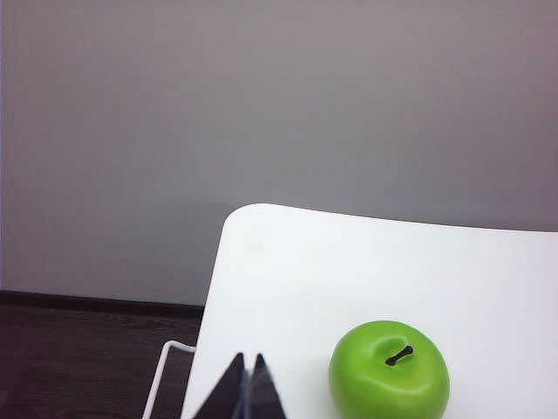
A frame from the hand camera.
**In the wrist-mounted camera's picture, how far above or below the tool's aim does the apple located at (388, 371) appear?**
Jog 130 millimetres down.

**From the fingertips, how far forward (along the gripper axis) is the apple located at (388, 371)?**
About 105 millimetres.

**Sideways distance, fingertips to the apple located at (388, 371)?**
Estimate: 72 millimetres right.

